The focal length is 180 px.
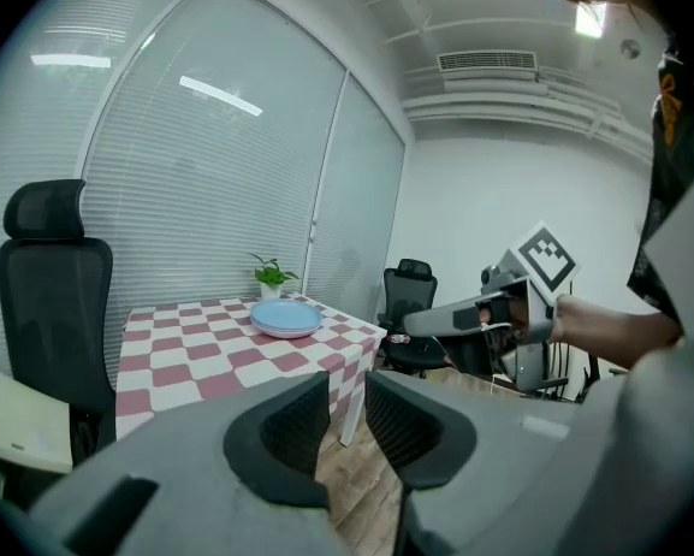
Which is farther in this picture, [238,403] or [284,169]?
[284,169]

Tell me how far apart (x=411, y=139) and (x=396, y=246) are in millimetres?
1408

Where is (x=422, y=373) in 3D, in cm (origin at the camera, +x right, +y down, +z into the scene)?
(76.1, 95.5, 160.7)

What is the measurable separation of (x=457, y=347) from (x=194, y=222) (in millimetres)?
901

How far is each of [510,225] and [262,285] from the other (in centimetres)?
218.8

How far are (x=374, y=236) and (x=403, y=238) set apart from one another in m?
0.431

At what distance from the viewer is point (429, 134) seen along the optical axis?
1.824m

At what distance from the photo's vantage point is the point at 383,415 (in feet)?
0.289

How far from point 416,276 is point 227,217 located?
154.9 centimetres

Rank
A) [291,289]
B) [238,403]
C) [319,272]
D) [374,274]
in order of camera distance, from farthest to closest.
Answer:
[374,274]
[319,272]
[291,289]
[238,403]

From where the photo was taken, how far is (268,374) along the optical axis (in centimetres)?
35.8

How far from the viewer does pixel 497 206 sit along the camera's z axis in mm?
1482

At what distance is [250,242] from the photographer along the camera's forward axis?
2.687 ft

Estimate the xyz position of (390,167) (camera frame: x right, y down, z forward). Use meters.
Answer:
(0.441, -1.128, 1.676)

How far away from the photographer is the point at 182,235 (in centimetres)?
56.4

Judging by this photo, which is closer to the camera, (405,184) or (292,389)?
(292,389)

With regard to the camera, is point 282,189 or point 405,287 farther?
point 405,287

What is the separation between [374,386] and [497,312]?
0.469 ft

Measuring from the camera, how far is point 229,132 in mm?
578

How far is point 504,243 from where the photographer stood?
1458 mm

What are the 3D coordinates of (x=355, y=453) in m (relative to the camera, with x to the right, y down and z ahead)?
(0.051, 1.011, 0.794)

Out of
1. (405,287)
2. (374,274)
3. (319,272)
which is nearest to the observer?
(319,272)

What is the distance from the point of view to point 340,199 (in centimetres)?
122.4
